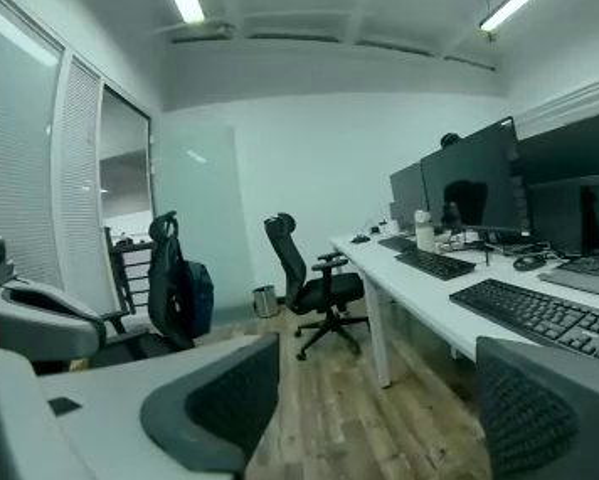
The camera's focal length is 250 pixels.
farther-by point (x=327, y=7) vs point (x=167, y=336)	1.12 m
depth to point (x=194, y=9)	1.70 m
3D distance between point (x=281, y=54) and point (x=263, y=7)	0.65 m
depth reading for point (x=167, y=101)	2.93 m
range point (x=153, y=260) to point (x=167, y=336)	0.43 m
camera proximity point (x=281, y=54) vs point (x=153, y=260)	Point (x=153, y=260)
